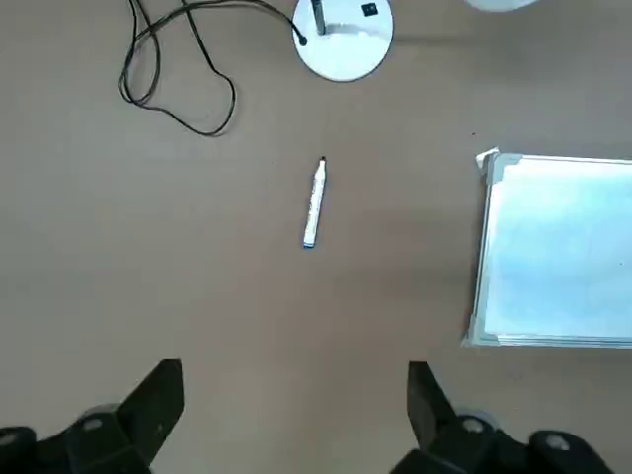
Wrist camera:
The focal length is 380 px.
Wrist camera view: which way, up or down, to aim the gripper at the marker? In the picture, up.
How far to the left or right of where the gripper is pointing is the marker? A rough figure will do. 7 mm to the right.
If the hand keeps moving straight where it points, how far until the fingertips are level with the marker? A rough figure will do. Approximately 419 mm.
